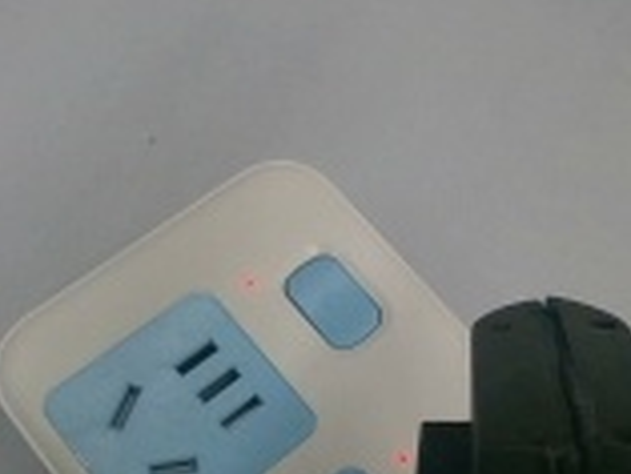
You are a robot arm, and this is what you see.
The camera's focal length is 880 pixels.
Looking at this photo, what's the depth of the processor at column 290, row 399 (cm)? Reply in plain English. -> I can't spot any processor.
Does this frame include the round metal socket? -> no
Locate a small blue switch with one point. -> column 335, row 299
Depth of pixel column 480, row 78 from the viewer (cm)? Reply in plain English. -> Depth: 21.7 cm.
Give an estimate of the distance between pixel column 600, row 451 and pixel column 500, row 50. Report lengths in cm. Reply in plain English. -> Around 16.5 cm, point to point.
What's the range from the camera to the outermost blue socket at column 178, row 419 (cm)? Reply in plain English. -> I'd estimate 15.2 cm.
